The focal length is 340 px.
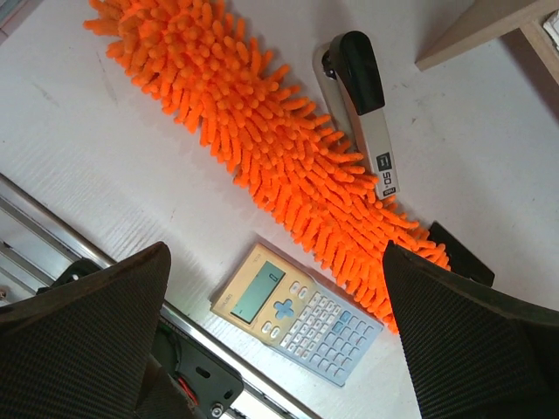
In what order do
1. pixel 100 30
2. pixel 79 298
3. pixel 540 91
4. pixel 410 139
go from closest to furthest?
pixel 79 298, pixel 100 30, pixel 410 139, pixel 540 91

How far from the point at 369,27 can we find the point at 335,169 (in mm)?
148

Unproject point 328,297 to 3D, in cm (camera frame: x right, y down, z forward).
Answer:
(4.8, 8.6, 33.4)

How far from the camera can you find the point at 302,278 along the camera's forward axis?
0.327 m

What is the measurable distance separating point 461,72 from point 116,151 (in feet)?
1.133

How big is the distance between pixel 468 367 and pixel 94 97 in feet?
1.044

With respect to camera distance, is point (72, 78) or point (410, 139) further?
point (410, 139)

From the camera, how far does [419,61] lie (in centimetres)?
33.3

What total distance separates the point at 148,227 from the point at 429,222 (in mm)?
282

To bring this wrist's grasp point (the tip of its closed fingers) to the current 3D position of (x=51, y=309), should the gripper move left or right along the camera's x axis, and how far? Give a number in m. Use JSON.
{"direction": "left", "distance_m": 0.050}

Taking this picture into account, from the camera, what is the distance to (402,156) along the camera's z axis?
13.69 inches

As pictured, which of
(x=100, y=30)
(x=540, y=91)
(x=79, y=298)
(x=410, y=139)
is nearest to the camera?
(x=79, y=298)

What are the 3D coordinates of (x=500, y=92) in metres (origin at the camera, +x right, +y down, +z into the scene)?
(0.234, -0.124, 0.361)

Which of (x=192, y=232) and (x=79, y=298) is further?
(x=192, y=232)

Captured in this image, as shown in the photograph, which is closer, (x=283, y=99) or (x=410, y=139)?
(x=283, y=99)

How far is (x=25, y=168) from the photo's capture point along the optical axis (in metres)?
0.285

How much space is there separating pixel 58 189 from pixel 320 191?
8.85 inches

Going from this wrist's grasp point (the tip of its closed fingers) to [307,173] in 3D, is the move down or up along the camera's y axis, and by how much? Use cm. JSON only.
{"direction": "up", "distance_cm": 4.9}

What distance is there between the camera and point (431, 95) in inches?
13.63

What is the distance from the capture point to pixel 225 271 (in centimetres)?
32.7

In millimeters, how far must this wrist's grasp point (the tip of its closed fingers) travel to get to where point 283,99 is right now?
169

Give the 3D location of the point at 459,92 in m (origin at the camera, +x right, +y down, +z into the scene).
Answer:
(0.186, -0.120, 0.352)

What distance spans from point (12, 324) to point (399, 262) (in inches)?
4.51

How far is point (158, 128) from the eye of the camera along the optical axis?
30.1 cm

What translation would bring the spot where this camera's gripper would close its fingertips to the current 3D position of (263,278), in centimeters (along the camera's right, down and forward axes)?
(-1.4, 4.7, 17.2)

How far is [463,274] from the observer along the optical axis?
0.363 meters

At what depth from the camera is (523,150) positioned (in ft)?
1.230
